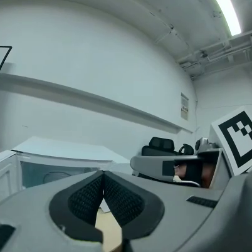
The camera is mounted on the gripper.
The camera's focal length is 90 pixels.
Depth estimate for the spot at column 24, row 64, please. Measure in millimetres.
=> About 493 mm.
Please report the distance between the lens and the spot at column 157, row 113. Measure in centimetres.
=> About 147.9 cm.
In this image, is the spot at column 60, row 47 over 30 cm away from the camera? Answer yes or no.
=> Yes.
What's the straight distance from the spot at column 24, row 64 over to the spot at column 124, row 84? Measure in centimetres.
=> About 116.8 cm.
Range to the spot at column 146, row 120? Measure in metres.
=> About 1.492 m.
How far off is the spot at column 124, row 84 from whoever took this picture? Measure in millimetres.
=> About 1137 mm.
